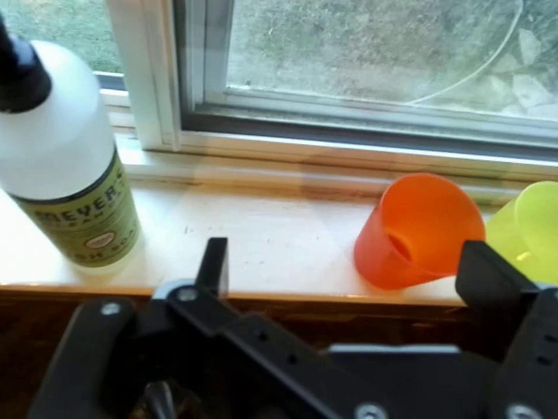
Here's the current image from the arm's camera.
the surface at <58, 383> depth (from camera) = 3 in
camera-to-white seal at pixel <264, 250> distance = 14 in
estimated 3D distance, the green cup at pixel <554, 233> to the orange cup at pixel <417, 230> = 4 in
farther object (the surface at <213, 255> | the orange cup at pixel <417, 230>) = the orange cup at pixel <417, 230>
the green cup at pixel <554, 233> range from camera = 14 in
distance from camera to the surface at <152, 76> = 11 in
